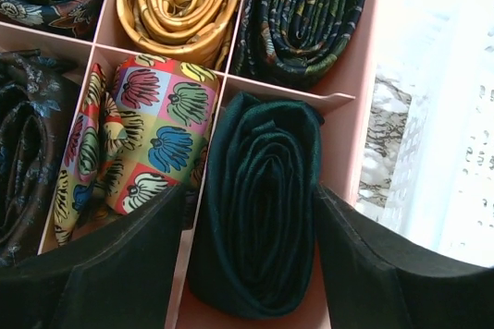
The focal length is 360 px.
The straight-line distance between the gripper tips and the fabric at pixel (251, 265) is 3.2 cm.
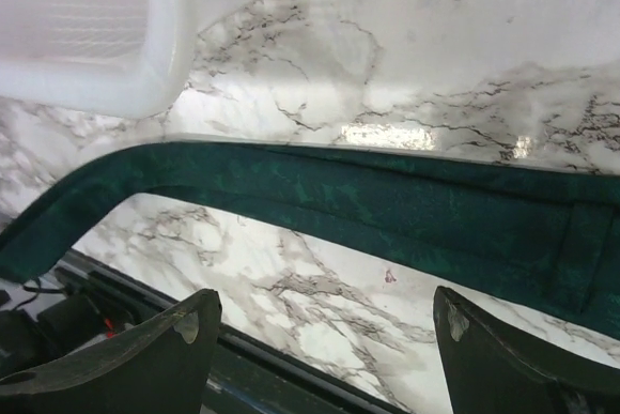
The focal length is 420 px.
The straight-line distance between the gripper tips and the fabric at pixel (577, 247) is 9.6 cm.
